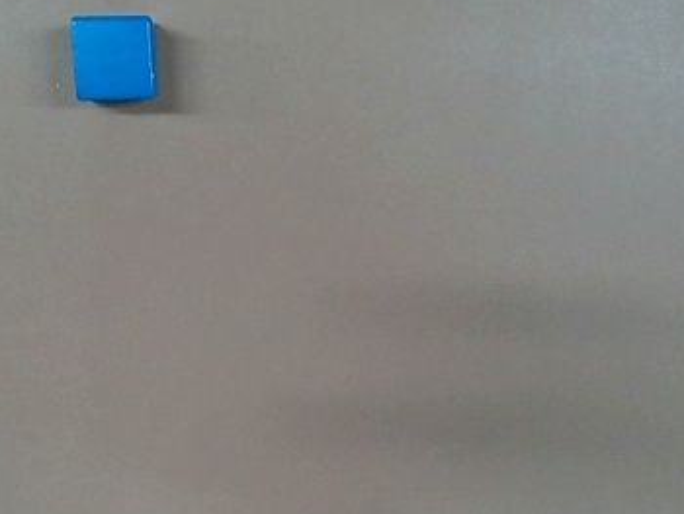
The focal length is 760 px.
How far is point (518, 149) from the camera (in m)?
0.541
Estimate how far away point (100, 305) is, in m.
0.570
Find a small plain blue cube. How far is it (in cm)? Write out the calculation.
Location: (114, 45)
Edge pixels: (113, 16), (113, 100)
Apparent size = 100 - 16 = 84 px
Physical size ≈ 4.9 cm
Distance = focal length * physical size / apparent size = 760 * 4.9 / 84 = 44.3 cm
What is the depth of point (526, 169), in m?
0.546
